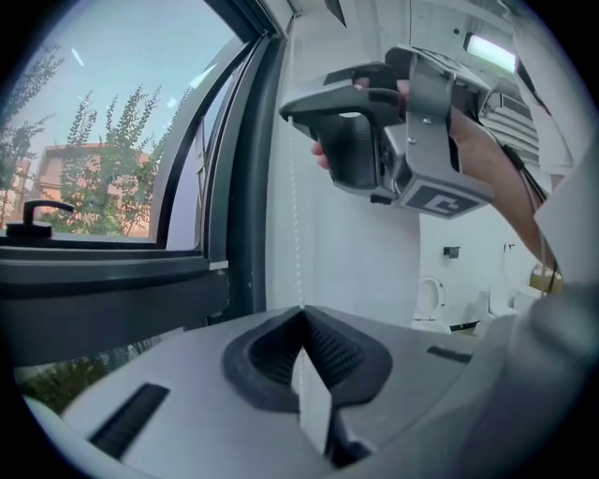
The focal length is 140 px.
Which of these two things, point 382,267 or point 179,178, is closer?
point 382,267

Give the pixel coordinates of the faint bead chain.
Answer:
(297,236)

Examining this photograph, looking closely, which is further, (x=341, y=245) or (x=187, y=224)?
(x=187, y=224)

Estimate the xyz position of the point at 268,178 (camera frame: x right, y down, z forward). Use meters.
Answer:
(-0.055, -0.106, 0.235)

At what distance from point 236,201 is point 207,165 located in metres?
0.08

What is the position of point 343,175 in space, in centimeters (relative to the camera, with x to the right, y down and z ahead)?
(4.1, -5.8, 12.1)

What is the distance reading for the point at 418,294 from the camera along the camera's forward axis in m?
0.15

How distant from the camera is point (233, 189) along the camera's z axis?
0.22 m

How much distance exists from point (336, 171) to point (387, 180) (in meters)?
0.05

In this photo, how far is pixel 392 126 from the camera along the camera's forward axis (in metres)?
0.07

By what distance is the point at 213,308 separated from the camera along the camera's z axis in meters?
0.19

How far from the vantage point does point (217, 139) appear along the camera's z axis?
18.4 cm

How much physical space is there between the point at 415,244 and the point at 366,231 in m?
0.07

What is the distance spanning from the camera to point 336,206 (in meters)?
0.19

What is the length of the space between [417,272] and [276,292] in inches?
8.24

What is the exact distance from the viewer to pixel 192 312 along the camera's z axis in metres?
0.15

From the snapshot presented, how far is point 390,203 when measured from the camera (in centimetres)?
12.1
